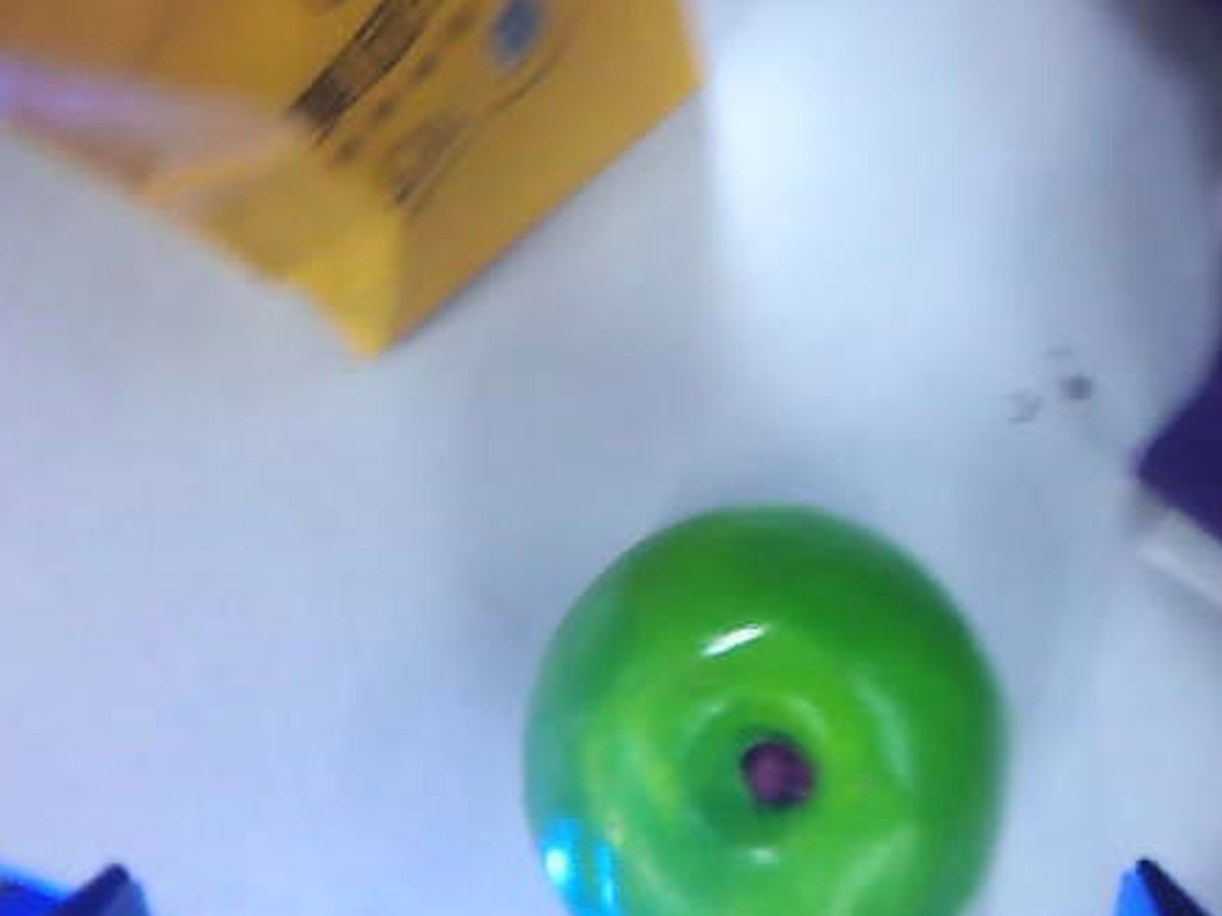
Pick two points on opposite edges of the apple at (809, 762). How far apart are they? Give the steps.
Physical size ≈ 7.4 cm
Edge pixels: (527, 762), (1000, 762)
Size in the image = 1000 - 527 = 473 px
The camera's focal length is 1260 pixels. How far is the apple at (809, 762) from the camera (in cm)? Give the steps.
Distance from the camera = focal length × physical size / size in the image = 1260 × 7.4 / 473 = 19.7 cm
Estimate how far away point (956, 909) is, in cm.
19.2
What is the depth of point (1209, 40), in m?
0.275
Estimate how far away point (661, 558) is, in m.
0.203
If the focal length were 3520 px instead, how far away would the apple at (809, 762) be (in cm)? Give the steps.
Distance from the camera = focal length × physical size / size in the image = 3520 × 7.4 / 473 = 55.1 cm
